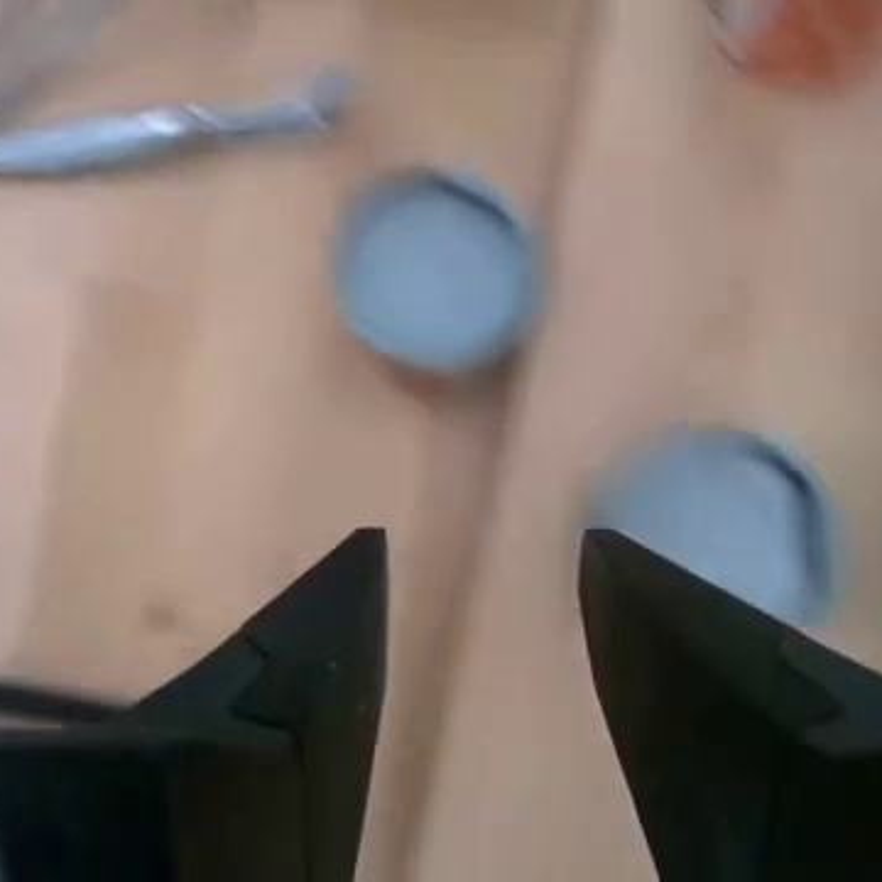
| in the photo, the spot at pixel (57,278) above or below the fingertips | Above. |
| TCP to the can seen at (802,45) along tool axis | 17.2 centimetres. |
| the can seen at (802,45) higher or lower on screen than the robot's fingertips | Higher. |
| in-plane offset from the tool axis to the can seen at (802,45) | Right: 10.9 centimetres, then up: 8.4 centimetres. |
